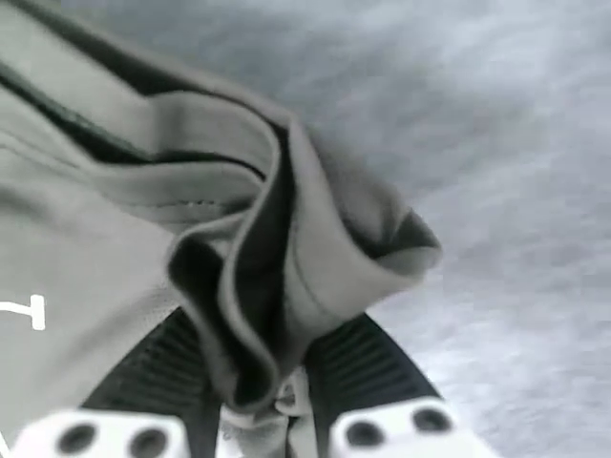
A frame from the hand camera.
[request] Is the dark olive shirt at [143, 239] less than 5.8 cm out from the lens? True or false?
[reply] false
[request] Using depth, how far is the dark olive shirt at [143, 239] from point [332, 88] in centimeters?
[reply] Around 7 cm.
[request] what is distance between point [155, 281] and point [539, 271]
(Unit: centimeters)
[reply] Close to 11 cm.
